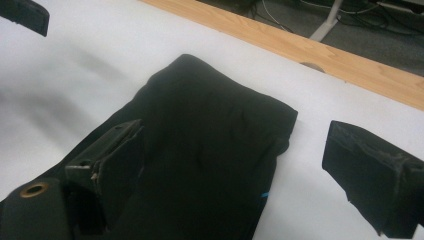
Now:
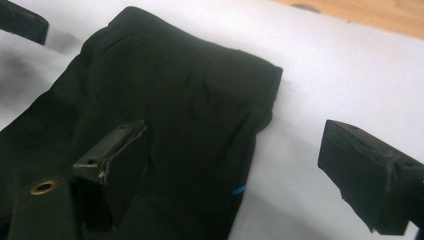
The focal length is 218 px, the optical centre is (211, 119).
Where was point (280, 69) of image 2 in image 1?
[296, 111]
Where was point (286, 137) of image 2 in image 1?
[300, 161]
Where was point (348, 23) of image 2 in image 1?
[345, 83]
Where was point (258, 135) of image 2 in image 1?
[278, 157]
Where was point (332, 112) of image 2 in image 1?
hidden
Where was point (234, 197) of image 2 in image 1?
[261, 199]
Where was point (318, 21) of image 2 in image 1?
[323, 79]
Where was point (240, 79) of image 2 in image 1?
[268, 116]
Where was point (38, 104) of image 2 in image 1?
[114, 118]
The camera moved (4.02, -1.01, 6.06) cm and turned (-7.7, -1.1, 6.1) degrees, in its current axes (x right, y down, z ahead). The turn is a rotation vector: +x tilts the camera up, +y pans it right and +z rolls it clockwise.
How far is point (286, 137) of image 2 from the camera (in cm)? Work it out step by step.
In image 1: (300, 161)
Lens distortion: small
Without the rotation = (300, 161) rotated by (7.7, 1.1, -6.1) degrees = (306, 122)
Parallax in x = 306 − 286 = 20 px
Pixels from centre = 306 − 211 = 95 px
Depth = (focal length × move right − pixels from centre × move ahead) ÷ parallax = (218 × 4.02 − 95 × 6.06) ÷ 20 = (876.36 − 575.7) ÷ 20 = 300.66 ÷ 20 = 15.0 cm
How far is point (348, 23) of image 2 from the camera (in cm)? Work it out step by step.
In image 1: (345, 83)
Lens distortion: small
Without the rotation = (345, 83) rotated by (7.7, 1.1, -6.1) degrees = (350, 36)
Parallax in y = 36 − 23 = 13 px
Pixels from centre = 36 − 119 = -83 px
Depth = (focal length × move down − pixels from centre × move ahead) ÷ parallax = (218 × (-1.01) − (-83) × 6.06) ÷ 13 = (-220.18 − (-502.98)) ÷ 13 = 282.8 ÷ 13 = 21.8 cm
